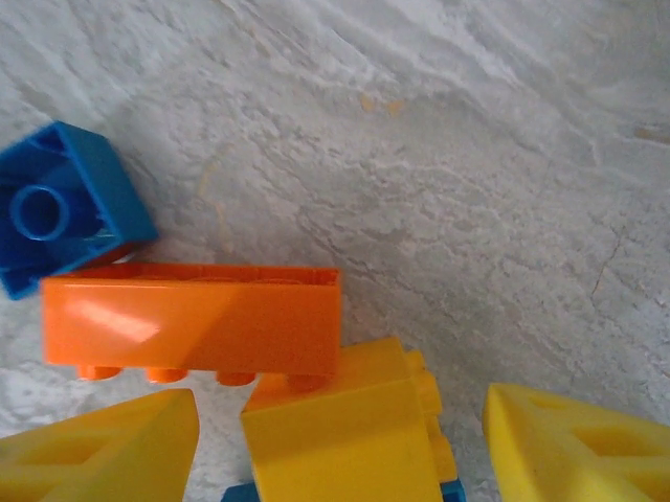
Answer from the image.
Input: The larger blue brick near (73, 211) is not as close as the yellow brick near (359, 438) to which side edge of the photo, left or right?
Output: right
Input: If you had to nudge the larger blue brick near (73, 211) into the gripper's reach, which direction, right or left, in the camera frame would you nudge it?
Output: right
